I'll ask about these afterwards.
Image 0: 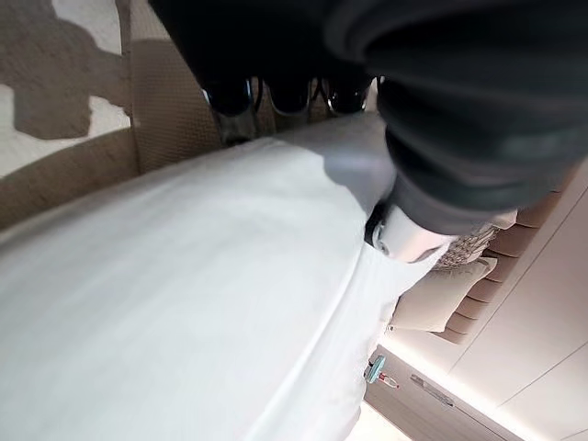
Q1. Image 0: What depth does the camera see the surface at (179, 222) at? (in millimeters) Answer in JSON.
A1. {"value_mm": 90}

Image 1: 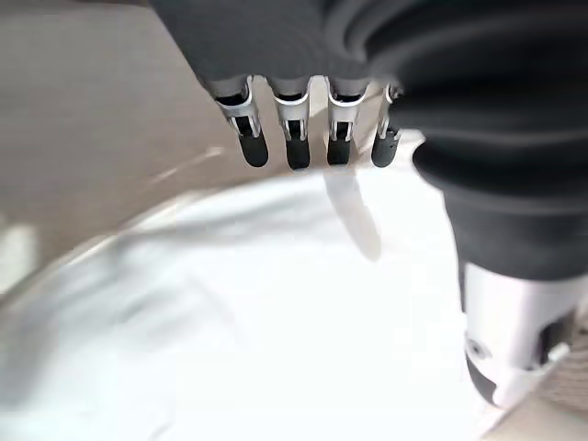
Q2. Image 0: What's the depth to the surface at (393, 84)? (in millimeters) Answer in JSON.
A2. {"value_mm": 63}

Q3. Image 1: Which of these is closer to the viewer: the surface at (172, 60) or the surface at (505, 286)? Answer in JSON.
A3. {"value": "surface at (505, 286)"}

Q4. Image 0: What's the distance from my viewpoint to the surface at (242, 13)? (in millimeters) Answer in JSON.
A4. {"value_mm": 64}

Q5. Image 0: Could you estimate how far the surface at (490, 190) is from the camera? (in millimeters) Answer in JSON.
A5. {"value_mm": 72}

